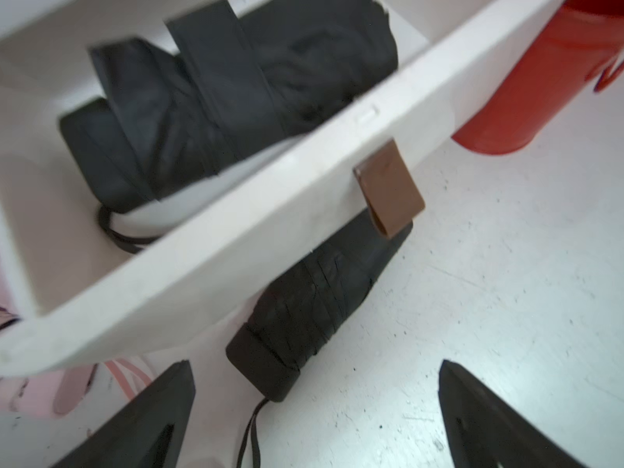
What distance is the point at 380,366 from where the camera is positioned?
0.20m

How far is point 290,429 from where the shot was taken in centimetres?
18.9

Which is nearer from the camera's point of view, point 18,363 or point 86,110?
point 18,363

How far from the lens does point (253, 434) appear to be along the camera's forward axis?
19.1 centimetres

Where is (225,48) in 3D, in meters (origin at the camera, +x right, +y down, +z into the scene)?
(-0.040, -0.080, 0.119)

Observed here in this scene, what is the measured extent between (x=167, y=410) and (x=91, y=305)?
0.123 feet

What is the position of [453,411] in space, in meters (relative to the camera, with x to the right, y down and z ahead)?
(0.047, 0.055, 0.087)

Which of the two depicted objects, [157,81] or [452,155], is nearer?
[157,81]

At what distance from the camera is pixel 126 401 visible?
204 mm

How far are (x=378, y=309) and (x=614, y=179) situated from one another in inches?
9.27

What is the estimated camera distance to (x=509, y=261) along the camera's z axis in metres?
0.21

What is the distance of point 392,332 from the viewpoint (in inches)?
8.01

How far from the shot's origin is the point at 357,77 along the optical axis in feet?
0.45

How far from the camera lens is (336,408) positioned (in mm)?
191

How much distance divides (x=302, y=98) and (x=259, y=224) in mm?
78

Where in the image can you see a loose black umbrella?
[310,299]

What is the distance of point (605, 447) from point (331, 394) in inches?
7.14
